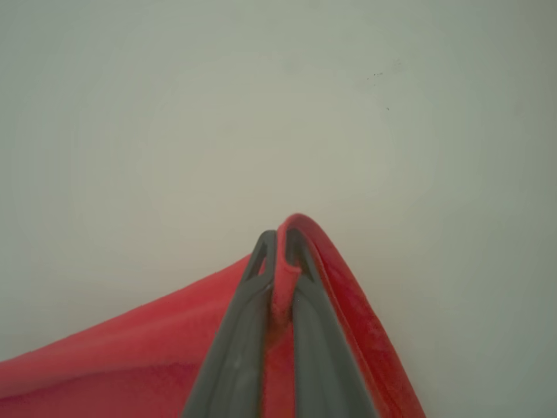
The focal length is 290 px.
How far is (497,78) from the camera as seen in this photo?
0.213m

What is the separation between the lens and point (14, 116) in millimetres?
294

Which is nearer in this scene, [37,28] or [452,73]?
[452,73]

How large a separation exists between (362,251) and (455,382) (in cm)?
19.2

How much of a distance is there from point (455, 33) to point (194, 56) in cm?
20.7

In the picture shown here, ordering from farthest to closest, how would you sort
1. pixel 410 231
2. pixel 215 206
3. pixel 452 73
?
pixel 215 206 > pixel 410 231 > pixel 452 73

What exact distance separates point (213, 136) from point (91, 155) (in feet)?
0.426

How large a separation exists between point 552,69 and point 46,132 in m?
0.450

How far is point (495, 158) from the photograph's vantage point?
8.93 inches

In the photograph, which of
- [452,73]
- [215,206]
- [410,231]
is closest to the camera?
[452,73]

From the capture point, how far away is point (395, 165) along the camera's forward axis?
0.780 ft

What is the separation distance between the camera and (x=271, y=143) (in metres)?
0.250

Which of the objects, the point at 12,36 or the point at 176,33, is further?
the point at 12,36

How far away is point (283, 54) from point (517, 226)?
0.248m

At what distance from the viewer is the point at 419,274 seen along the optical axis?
0.847 feet

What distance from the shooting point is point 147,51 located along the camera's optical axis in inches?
10.23

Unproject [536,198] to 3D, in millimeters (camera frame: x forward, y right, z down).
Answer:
(229, 222, -10)

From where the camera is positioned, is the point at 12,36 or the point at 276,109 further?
the point at 12,36

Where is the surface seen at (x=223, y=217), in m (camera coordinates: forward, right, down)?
(0.273, -0.052, 0.009)

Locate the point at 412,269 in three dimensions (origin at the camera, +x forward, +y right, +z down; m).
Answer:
(0.258, 0.126, 0.056)

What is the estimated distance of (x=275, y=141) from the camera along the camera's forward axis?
24.9cm

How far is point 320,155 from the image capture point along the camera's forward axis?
9.62 inches

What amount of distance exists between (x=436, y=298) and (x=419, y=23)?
23.7cm
